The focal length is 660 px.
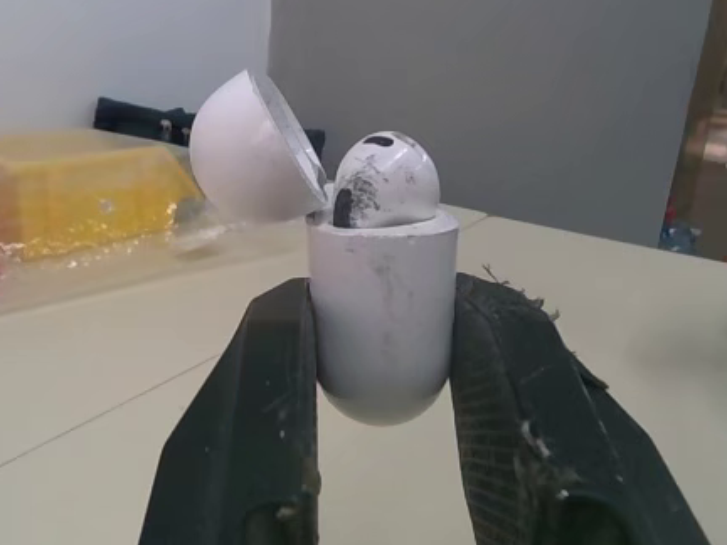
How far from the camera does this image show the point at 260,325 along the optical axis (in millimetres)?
81

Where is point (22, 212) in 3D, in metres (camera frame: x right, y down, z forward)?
(-0.261, -0.045, 0.481)

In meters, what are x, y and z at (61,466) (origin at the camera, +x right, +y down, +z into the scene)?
(-0.127, 0.082, 0.269)

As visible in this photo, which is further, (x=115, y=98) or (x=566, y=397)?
(x=115, y=98)

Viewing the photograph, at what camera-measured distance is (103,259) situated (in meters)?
0.484

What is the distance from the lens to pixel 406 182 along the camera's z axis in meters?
0.084

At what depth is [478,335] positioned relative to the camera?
0.080 metres

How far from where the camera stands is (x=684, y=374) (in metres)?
0.394

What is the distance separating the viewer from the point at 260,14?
916mm

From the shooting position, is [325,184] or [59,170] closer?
[325,184]

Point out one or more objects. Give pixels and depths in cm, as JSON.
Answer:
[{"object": "white plastic earbud case", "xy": [382, 310], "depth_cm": 8.3}]

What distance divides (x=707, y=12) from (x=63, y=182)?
73.4 centimetres

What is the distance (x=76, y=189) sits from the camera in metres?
0.509

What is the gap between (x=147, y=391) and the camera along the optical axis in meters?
0.332

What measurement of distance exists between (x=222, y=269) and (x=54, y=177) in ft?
0.495

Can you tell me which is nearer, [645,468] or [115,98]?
[645,468]
